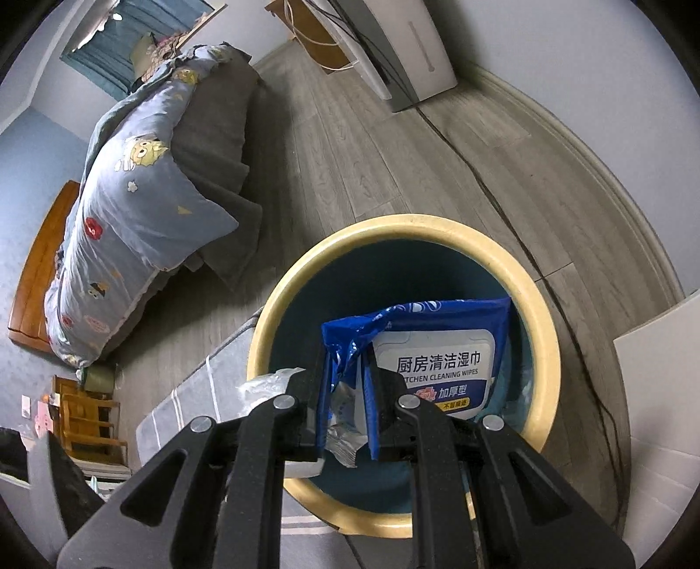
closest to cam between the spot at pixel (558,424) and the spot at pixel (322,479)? Looks like the spot at pixel (322,479).
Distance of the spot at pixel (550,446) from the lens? Roughly 265mm.
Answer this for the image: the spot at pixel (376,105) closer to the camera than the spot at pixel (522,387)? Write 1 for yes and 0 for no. 0
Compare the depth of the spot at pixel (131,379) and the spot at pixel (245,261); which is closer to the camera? The spot at pixel (245,261), it seems.
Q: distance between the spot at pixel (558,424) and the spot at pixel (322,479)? Around 352mm, point to point.
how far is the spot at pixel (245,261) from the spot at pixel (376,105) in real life 642mm
